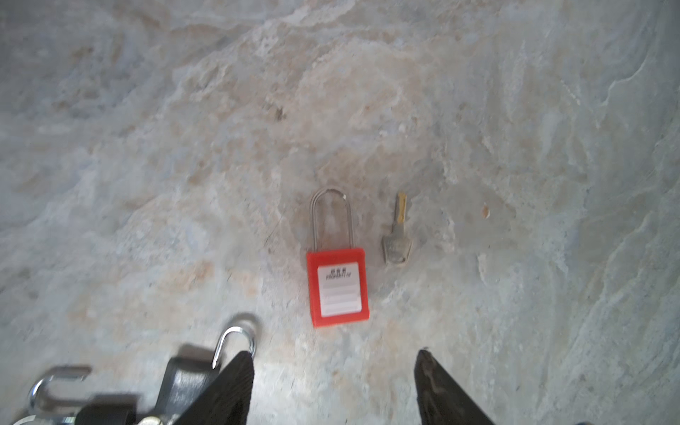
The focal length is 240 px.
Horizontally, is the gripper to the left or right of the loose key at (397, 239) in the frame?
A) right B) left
B

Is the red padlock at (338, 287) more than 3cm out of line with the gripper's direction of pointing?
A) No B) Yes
A

